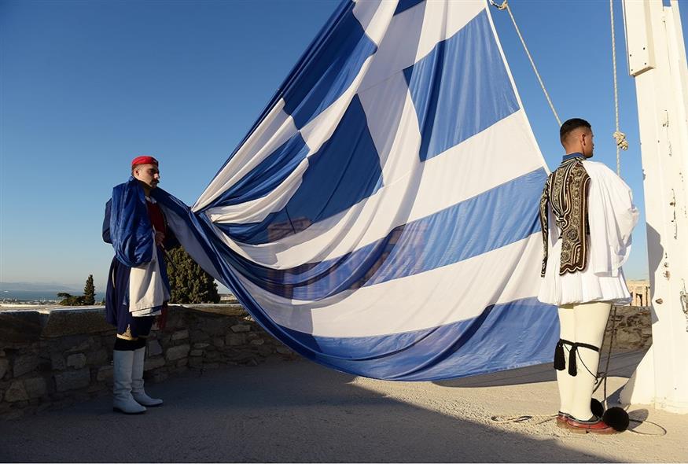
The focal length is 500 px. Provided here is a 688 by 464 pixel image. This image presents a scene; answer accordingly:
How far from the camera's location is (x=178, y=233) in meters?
3.48

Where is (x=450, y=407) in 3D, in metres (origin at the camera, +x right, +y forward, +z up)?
(0.70, 3.31, -1.16)

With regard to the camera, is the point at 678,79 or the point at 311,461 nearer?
the point at 311,461

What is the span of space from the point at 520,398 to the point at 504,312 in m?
0.80

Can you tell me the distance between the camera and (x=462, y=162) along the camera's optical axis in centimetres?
345

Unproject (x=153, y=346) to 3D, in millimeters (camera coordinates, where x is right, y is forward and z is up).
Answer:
(-1543, 4066, -928)

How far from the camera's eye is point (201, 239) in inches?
135

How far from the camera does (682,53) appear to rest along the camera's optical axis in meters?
3.21

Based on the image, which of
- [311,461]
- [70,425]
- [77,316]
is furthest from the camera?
[77,316]

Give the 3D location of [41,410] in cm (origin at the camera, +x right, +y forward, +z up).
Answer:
(-188, 311, -110)

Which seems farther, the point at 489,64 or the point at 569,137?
the point at 489,64

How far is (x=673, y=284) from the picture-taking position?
307 cm

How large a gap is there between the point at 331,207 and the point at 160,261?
1199 millimetres

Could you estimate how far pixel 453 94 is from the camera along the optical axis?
11.5ft

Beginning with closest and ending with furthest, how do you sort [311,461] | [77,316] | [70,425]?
[311,461] < [70,425] < [77,316]

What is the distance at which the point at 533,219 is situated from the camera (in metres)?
3.28

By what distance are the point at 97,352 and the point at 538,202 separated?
322 centimetres

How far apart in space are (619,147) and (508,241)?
95 cm

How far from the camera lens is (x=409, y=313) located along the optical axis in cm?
337

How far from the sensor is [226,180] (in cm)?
343

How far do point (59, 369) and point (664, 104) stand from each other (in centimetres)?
426

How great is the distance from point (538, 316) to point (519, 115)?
4.42 ft

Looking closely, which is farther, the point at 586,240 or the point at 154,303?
the point at 154,303
